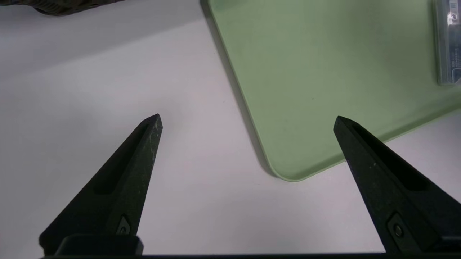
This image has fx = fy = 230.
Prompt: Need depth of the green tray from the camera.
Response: Close to 29.4 cm.

